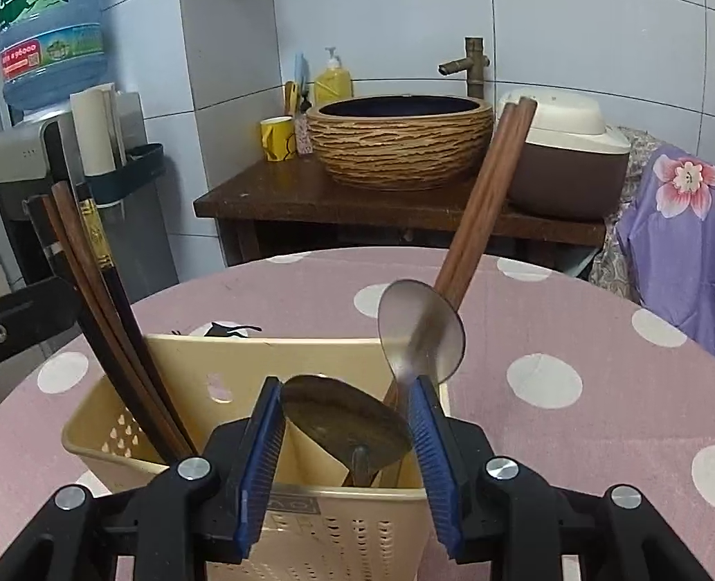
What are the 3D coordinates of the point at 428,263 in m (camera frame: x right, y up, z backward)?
(0.089, 0.034, -0.532)

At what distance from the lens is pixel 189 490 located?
7.1 cm

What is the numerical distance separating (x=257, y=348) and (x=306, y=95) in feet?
3.379

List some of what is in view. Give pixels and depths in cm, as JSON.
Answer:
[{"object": "basin", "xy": [403, 138], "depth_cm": 67.8}, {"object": "dark metal spoon", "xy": [343, 421], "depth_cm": 13.4}, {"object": "cream plastic utensil holder", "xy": [278, 533], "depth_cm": 13.6}, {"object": "round table", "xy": [589, 372], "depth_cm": 34.4}]

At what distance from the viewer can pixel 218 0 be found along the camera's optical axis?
766 mm

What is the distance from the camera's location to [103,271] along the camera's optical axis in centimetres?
16.2

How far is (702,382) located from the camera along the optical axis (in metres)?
0.303

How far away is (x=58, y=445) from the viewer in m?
0.298

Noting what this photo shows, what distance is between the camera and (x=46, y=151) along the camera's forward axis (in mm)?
604

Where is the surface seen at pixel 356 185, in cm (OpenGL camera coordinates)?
(-0.2, 19.8, -79.1)

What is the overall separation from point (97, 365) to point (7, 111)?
0.885 meters

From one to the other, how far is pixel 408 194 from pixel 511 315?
0.375 meters

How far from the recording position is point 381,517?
0.121m

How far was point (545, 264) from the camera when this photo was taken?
0.690m

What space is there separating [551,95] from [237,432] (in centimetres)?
69.3

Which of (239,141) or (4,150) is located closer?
(4,150)

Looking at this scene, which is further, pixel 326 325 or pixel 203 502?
pixel 326 325

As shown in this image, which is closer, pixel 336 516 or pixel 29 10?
pixel 336 516
